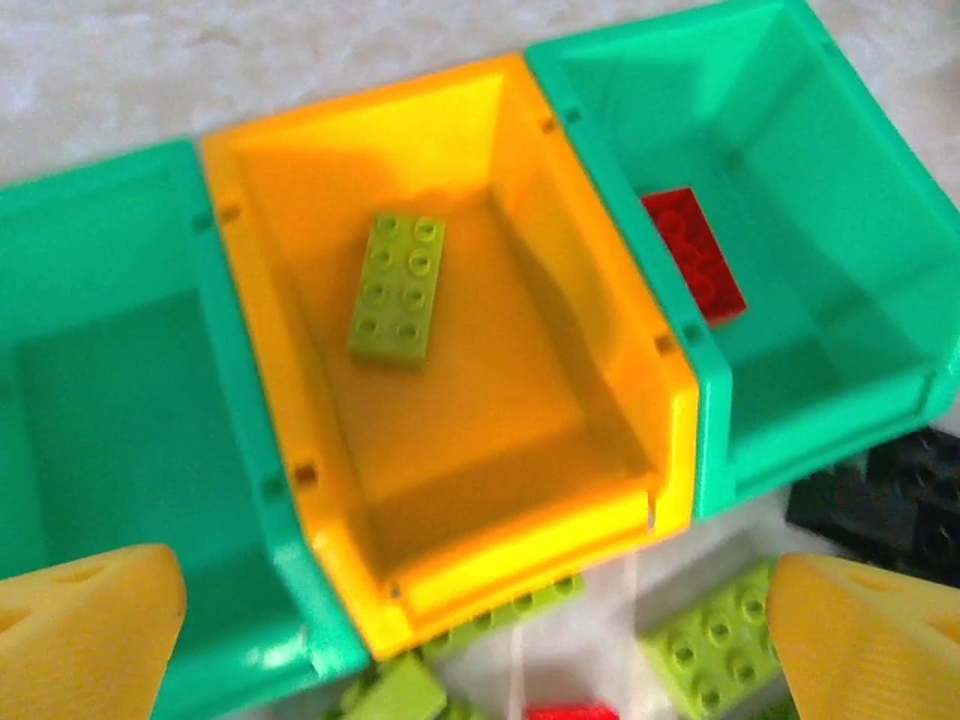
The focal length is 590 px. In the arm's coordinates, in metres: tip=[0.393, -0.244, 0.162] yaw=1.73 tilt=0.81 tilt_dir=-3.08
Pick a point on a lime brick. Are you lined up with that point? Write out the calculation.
Lime brick: at (398, 284)
Spot straight below the gripper: (441, 580)
Error right in the picture ≈ -0.019 m
Error up in the picture ≈ 0.115 m
Picture right, in the arm's axes = (cos(yaw), sin(yaw)) = (cos(1.73), sin(1.73)) = (-0.159, 0.987)
Picture up, in the arm's axes = (-sin(yaw), cos(yaw)) = (-0.987, -0.159)
Move = error right · picture right + error up · picture up = -0.019 · (-0.159, 0.987) + 0.115 · (-0.987, -0.159) = (-0.110, -0.037) m
Target = tip + move = (0.393, -0.244) + (-0.110, -0.037) = (0.283, -0.281) m
Distance to move = √((-0.110)² + (-0.037)²) = 0.116 m
Lined up (within 0.02 m)? 0.116 ≥ 0.02, so no
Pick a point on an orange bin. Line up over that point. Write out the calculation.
Orange bin: at (509, 545)
Spot straight below the gripper: (441, 580)
Error right in the picture ≈ 0.022 m
Error up in the picture ≈ 0.012 m
Picture right, in the arm's axes = (cos(yaw), sin(yaw)) = (cos(1.73), sin(1.73)) = (-0.159, 0.987)
Picture up, in the arm's axes = (-sin(yaw), cos(yaw)) = (-0.987, -0.159)
Move = error right · picture right + error up · picture up = 0.022 · (-0.159, 0.987) + 0.012 · (-0.987, -0.159) = (-0.015, 0.020) m
Target = tip + move = (0.393, -0.244) + (-0.015, 0.020) = (0.378, -0.224) m
Distance to move = √((-0.015)² + 0.020²) = 0.025 m
Lined up to begin with (within 0.02 m)? 0.025 ≥ 0.02, so no
